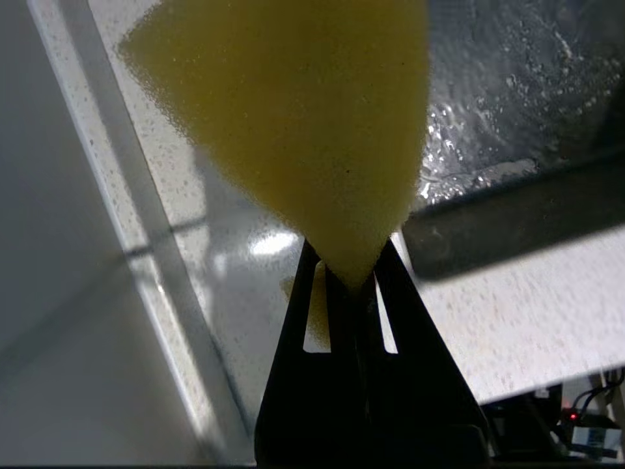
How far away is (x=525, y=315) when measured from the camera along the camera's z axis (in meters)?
0.30

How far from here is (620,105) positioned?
485 millimetres

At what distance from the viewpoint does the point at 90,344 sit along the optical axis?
21.5 centimetres

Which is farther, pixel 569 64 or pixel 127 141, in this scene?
pixel 569 64

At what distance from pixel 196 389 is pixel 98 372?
0.251 ft

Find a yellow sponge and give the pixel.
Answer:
(298,123)

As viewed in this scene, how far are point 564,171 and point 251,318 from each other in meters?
0.41

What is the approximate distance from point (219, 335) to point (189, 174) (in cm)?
12.0

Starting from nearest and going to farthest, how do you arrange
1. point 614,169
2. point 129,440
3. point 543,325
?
point 129,440 → point 543,325 → point 614,169

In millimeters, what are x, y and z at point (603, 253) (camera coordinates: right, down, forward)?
(204, 13, 293)

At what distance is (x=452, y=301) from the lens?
0.983ft

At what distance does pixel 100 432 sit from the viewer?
20.0 centimetres

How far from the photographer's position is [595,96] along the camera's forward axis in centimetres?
48.7

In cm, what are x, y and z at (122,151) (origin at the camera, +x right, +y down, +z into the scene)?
(-12.3, -5.4, 27.2)

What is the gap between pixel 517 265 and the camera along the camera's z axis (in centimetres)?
29.6

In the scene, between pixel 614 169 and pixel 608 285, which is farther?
pixel 614 169

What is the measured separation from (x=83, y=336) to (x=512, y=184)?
1.523 feet

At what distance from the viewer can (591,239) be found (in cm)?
29.2
